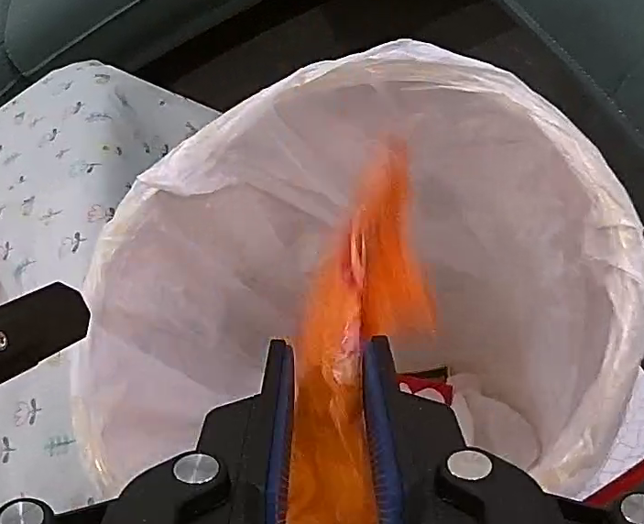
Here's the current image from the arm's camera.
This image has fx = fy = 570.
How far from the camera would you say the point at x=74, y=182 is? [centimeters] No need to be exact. about 36 cm
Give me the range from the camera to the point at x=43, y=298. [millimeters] about 148 mm
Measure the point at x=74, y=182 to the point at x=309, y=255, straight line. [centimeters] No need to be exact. about 17 cm
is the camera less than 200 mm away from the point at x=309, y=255 no
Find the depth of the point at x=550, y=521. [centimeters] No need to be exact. about 7 cm
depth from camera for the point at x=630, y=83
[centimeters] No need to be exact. about 37 cm
